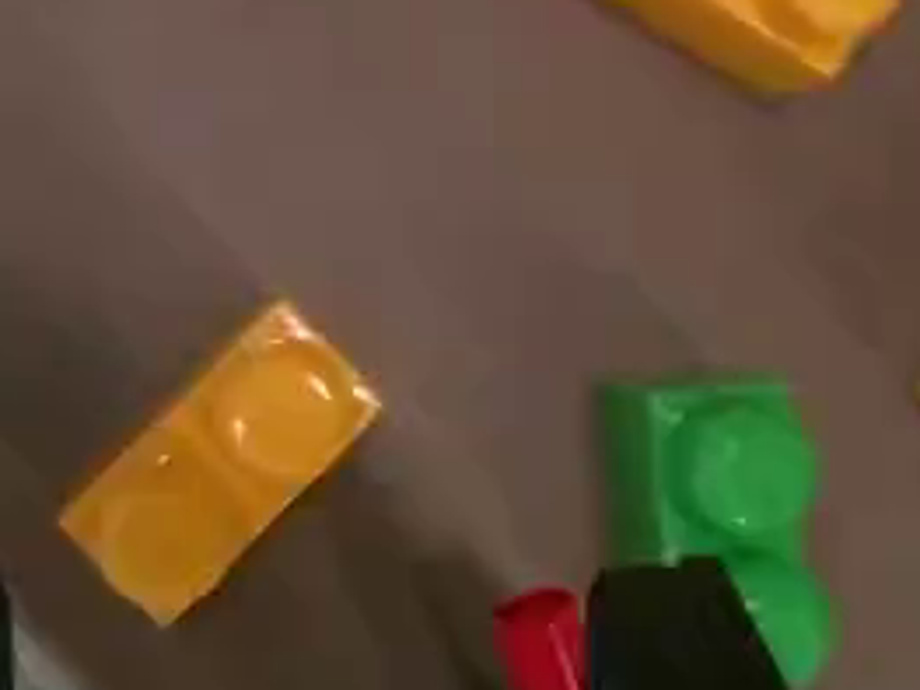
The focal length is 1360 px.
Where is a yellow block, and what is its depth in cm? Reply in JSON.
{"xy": [218, 457], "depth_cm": 26.3}
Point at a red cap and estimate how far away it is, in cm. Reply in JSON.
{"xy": [543, 667], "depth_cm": 25.7}
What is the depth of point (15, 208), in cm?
30.1
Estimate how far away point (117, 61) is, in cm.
30.7
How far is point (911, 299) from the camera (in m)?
0.334
